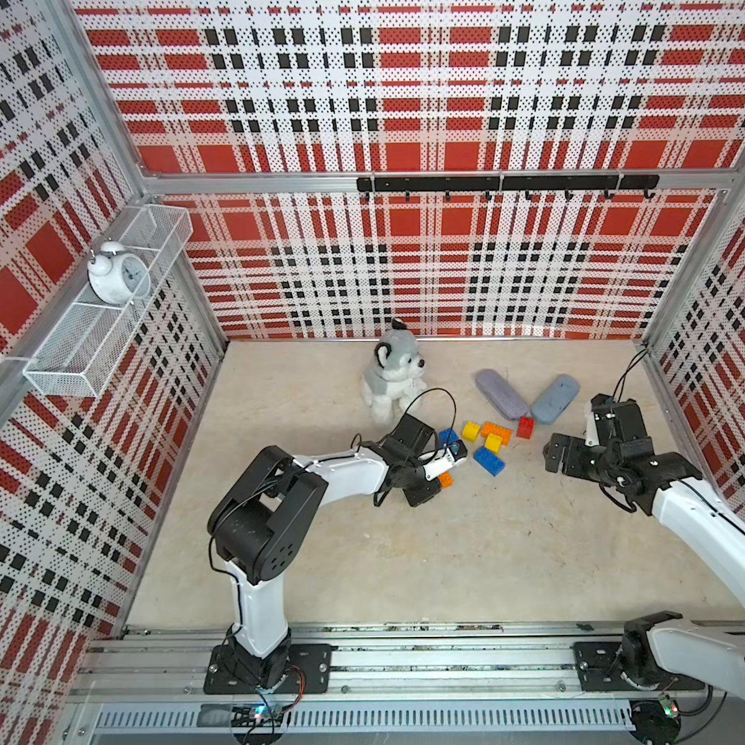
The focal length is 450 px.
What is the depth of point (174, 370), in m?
1.058
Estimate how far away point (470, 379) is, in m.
1.151
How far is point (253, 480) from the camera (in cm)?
52.5
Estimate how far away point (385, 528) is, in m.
0.908
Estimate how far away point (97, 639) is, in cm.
79.2
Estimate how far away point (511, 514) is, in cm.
92.7
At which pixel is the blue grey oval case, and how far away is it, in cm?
(562, 389), 109.0 cm
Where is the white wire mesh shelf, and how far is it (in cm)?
(79, 357), 69.5 cm
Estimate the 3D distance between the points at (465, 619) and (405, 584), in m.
0.123
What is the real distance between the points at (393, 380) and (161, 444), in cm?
53.4
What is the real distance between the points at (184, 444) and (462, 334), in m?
0.766
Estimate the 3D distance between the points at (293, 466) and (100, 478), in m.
0.489
